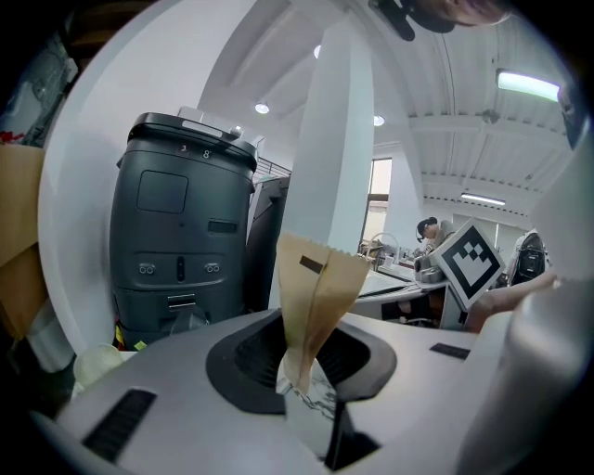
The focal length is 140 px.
the tan paper packet @ column 316, row 298 depth	0.07 metres
the spot at column 249, row 138 camera depth	4.59 metres
the spot at column 200, row 246 distance to camera	0.44 metres
